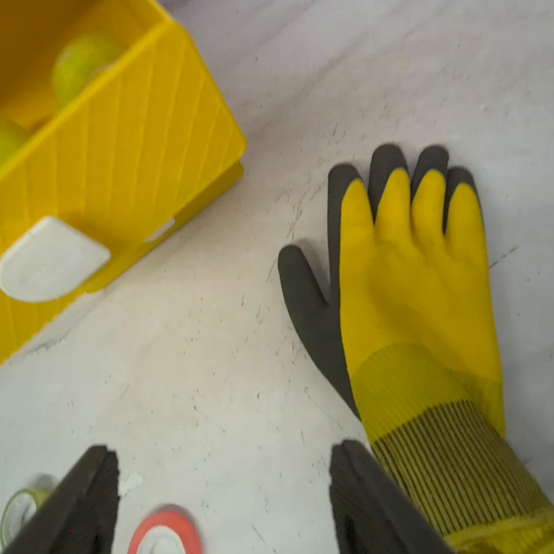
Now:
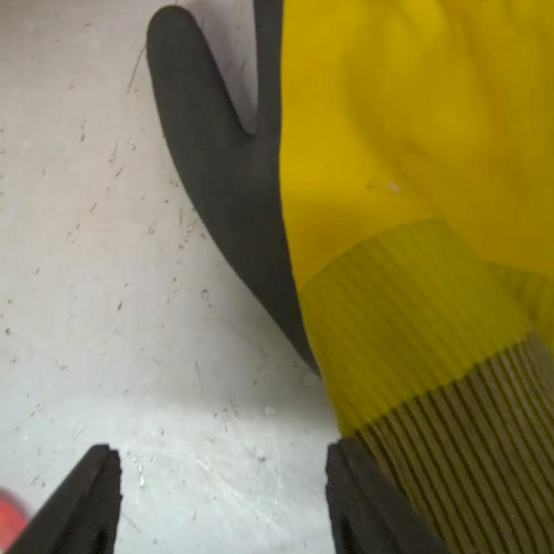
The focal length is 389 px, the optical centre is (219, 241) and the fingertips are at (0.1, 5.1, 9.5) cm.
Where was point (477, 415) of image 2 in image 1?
[430, 431]
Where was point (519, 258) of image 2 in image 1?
[471, 368]
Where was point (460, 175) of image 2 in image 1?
[437, 325]
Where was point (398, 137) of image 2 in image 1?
[400, 306]
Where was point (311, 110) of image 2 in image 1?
[351, 293]
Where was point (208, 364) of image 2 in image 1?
[308, 432]
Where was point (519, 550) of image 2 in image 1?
[452, 497]
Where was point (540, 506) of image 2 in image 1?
[462, 475]
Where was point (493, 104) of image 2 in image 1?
[445, 291]
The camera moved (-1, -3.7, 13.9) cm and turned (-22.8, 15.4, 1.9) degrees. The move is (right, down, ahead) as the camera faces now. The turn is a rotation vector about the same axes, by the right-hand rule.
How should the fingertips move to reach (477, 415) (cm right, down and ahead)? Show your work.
Match in image 1: (430, 431)
Lens distortion: small
With the camera's turn undone = (430, 431) rotated by (22.8, -15.4, -1.9) degrees = (299, 249)
Shift in x = 299 − 477 = -178 px
Pixels from centre = 299 − 219 = 80 px
Depth = (focal length × move right − pixels from centre × move ahead) / shift = (389 × (-1) − 80 × 13.9) / (-178) = (-389 − 1112) / (-178) = -1501 / (-178) = 8.4 cm
Right of the camera ≈ 5.6 cm
Down from the camera ≈ 3.5 cm
Offset = (right, down, depth) − fingertips = (5.6, 3.5, 8.4) − (0.1, 5.1, 9.5) = (5.5, -1.6, -1.1) cm
If I closed now, would that point be between the fingertips? no
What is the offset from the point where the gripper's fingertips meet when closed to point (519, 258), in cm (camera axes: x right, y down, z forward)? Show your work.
Match in image 1: (471, 368)
Lens distortion: small
With the camera's turn undone = (471, 368) rotated by (22.8, -15.4, -1.9) degrees = (336, 197)
Shift in x = 336 − 519 = -183 px
Pixels from centre = 336 − 219 = 117 px
Depth = (focal length × move right − pixels from centre × move ahead) / shift = (389 × (-1) − 117 × 13.9) / (-183) = (-389 − 1626.3) / (-183) = -2015.3 / (-183) = 11.0 cm
Right of the camera = (x − centre x) × depth / focal length = (519 − 219) × 11.0 / 389 = 8.5 cm
Down from the camera = (y − centre y) × depth / focal length = (258 − 241) × 11.0 / 389 = 0.5 cm
Offset = (right, down, depth) − fingertips = (8.5, 0.5, 11.0) − (0.1, 5.1, 9.5) = (8.4, -4.6, 1.5) cm
If I closed now, would that point be between the fingertips? no
